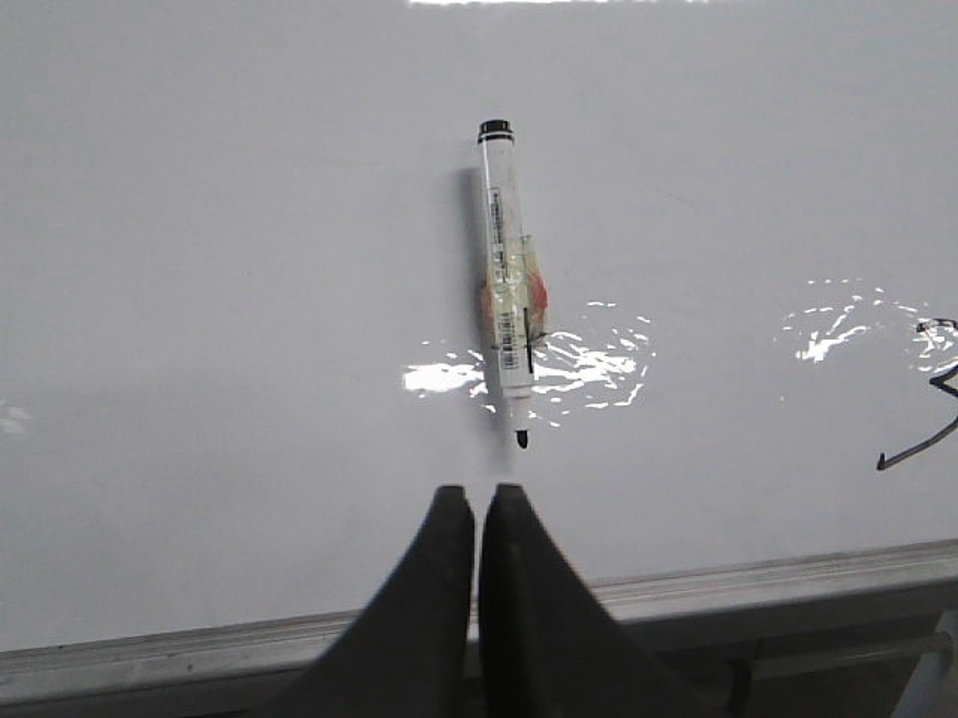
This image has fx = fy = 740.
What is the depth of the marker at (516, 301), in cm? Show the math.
Actual size: about 13.9 cm
Edges: (506, 122), (525, 446)
Apparent size = sqrt((525 - 506)^2 + (446 - 122)^2) = 325 px
Distance from the camera = focal length * actual size / apparent size = 740 * 13.9 / 325 = 31.6 cm
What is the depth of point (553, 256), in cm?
33.4
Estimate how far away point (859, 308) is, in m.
0.357
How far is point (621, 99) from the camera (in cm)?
34.7
